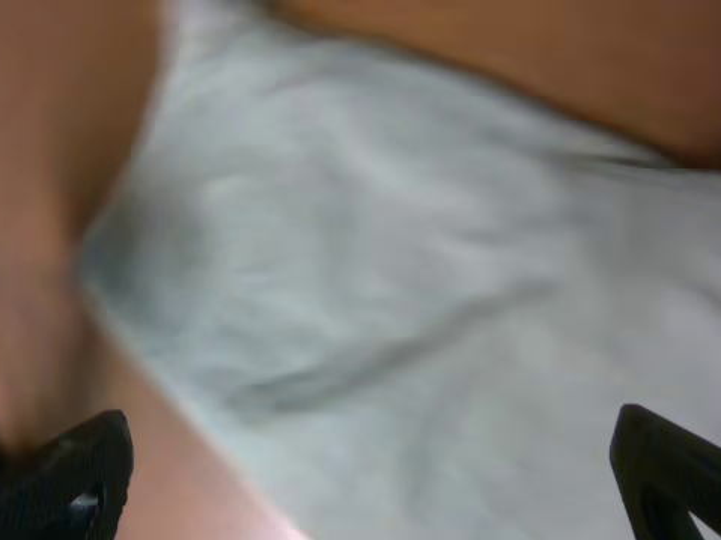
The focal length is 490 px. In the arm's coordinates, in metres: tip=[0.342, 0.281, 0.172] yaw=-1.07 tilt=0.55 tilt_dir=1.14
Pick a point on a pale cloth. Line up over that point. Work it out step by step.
Pale cloth: pixel (462, 303)
Where the gripper would land: (482, 335)
Error right in the picture: about -0.011 m
Error up in the picture: about 0.017 m
Picture right, in the arm's axes = (cos(yaw), sin(yaw)) = (cos(-1.07), sin(-1.07)) = (0.480, -0.877)
Picture up, in the arm's axes = (-sin(yaw), cos(yaw)) = (0.877, 0.480)
Move = error right * picture right + error up * picture up = -0.011 * (0.480, -0.877) + 0.017 * (0.877, 0.480) = (0.010, 0.018) m
Goal = tip + move = (0.342, 0.281) + (0.010, 0.018) = (0.352, 0.299) m
Length of the move = sqrt(0.010^2 + 0.018^2) = 0.021 m
Lined up before the move (within 0.02 m)? 0.021 >= 0.02, so no
